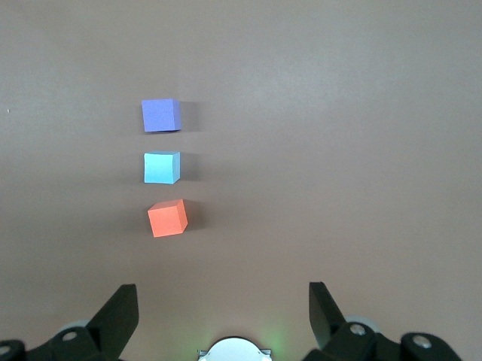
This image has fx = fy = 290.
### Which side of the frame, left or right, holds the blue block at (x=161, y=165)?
left

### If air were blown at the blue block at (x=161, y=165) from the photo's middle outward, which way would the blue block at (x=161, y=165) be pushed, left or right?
left

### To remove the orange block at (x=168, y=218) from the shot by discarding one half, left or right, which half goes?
left

